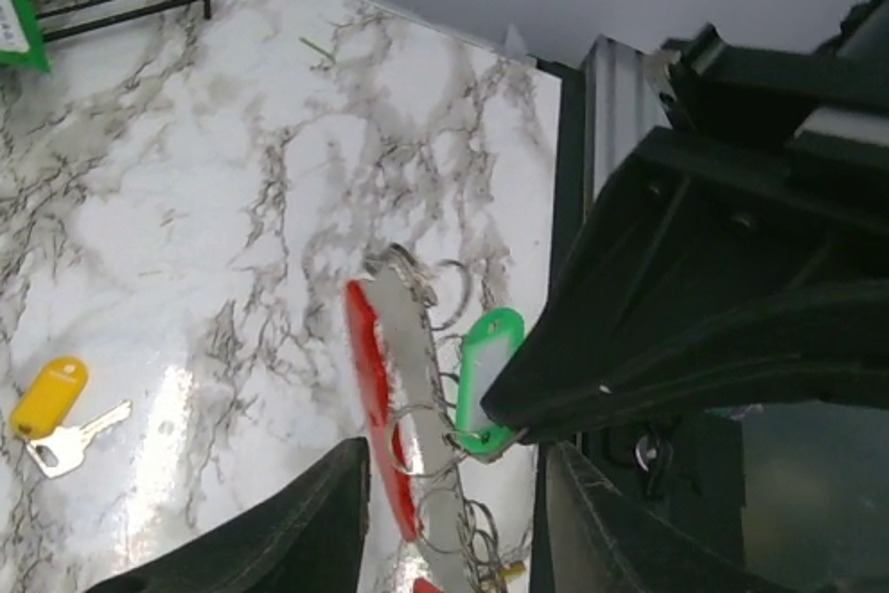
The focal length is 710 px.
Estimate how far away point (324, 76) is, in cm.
52.0
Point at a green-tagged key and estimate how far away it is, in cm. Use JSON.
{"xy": [494, 336], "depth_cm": 20.9}
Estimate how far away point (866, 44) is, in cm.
14.6
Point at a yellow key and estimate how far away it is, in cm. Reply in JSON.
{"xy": [44, 405], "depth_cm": 35.9}
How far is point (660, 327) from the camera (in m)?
0.163
